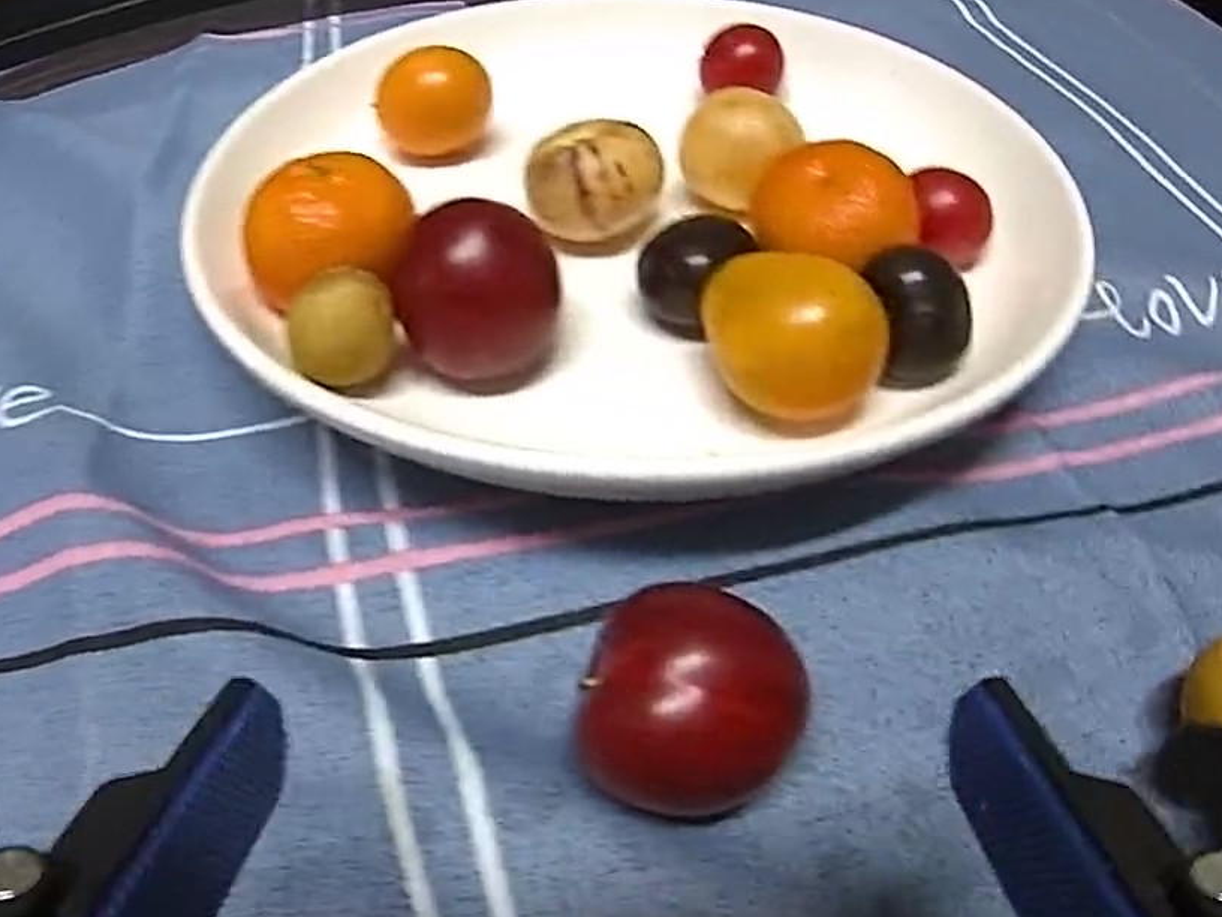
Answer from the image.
Can you confirm whether the red fruit at x=692, y=695 is narrower than 0.79 inches? (yes/no)
Answer:
No.
Against the white plate at x=626, y=411, is the red fruit at x=692, y=695 down or up in the picture?
Answer:
Down.
